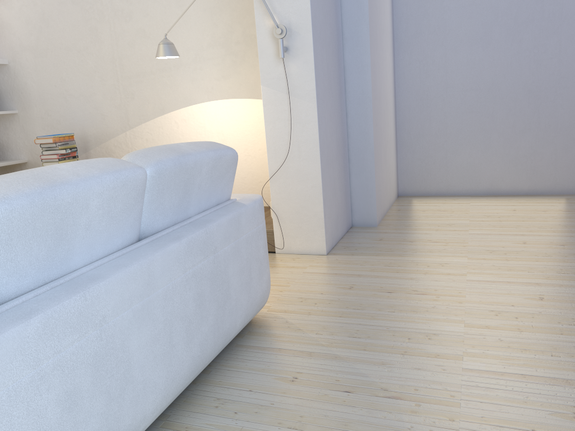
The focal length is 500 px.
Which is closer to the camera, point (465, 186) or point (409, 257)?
point (409, 257)

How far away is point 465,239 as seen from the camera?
3275 millimetres

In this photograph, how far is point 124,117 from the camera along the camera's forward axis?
4.31m

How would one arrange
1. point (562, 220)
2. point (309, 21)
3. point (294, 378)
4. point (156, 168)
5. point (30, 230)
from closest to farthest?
1. point (30, 230)
2. point (156, 168)
3. point (294, 378)
4. point (309, 21)
5. point (562, 220)

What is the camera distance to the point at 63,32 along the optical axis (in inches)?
170

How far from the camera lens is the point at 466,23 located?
14.1 feet

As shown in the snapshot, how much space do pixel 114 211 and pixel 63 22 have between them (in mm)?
3591

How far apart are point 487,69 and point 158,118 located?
2859 mm

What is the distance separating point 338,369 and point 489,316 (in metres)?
0.77

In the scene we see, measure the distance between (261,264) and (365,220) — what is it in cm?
176

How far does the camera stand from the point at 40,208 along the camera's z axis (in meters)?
1.17

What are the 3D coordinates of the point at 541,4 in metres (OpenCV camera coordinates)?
(2.08, -1.72, 4.07)

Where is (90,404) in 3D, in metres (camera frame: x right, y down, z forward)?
(-0.48, 0.47, 1.23)

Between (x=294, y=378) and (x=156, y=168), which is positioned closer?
(x=156, y=168)

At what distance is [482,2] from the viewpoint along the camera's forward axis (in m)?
4.21

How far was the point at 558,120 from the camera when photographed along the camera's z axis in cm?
422

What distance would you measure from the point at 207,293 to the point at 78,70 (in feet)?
11.1

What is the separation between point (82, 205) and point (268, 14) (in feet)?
6.76

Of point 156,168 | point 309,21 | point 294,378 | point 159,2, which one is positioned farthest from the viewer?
point 159,2

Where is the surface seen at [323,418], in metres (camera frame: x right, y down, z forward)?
(0.11, 0.64, 1.56)

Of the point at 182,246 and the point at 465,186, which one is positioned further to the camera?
the point at 465,186

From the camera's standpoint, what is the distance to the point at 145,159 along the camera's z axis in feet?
5.33

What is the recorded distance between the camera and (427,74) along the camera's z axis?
4.50 metres
